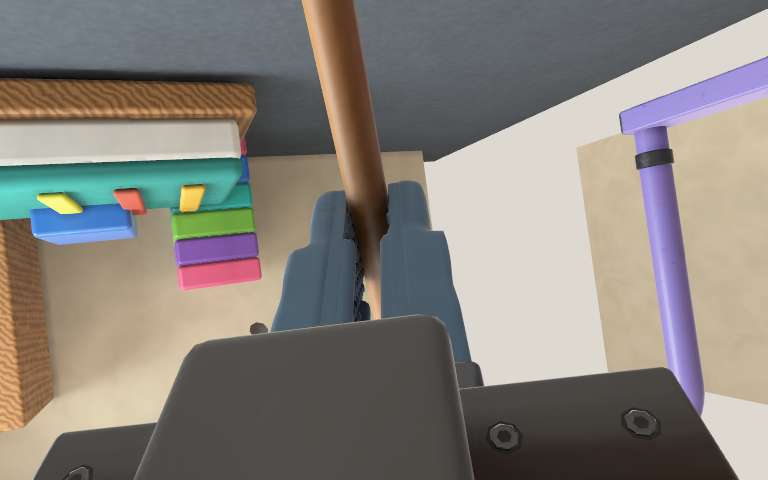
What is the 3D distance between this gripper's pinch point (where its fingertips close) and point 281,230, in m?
4.580

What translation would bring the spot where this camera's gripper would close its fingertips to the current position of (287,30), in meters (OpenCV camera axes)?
(-0.434, -0.943, 2.054)

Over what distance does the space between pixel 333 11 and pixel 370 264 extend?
7.2 centimetres

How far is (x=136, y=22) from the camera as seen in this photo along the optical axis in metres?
1.981

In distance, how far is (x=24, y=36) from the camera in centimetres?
197.6

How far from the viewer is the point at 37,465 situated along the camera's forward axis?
12.303 ft

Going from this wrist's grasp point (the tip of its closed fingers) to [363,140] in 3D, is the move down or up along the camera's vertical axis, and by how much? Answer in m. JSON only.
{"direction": "up", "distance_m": 0.021}

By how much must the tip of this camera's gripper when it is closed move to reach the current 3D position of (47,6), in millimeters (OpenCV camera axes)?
(-1231, -851, 1635)

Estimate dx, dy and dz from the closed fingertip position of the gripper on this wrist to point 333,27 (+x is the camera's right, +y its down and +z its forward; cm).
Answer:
(-0.9, -4.3, -4.6)

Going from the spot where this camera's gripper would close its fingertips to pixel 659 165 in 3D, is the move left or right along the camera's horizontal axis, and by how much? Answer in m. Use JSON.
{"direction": "right", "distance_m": 0.297}

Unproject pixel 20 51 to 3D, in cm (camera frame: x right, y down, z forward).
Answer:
(-155.5, -80.6, 209.1)

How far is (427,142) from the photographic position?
493.6 centimetres

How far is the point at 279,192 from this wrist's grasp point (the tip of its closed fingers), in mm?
4626

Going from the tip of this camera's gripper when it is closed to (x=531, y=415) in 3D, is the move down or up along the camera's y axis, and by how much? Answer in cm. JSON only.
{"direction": "down", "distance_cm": 3.0}

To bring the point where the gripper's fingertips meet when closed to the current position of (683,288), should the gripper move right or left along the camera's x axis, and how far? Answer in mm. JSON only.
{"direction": "right", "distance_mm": 320}

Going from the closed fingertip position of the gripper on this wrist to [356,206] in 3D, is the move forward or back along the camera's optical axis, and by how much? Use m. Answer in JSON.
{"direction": "back", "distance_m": 0.018}

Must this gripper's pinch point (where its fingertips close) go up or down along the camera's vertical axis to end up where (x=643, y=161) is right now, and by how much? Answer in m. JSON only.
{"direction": "up", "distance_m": 0.080}

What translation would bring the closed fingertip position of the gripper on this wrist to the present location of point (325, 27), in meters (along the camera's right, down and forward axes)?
(-0.011, -0.043, -0.046)
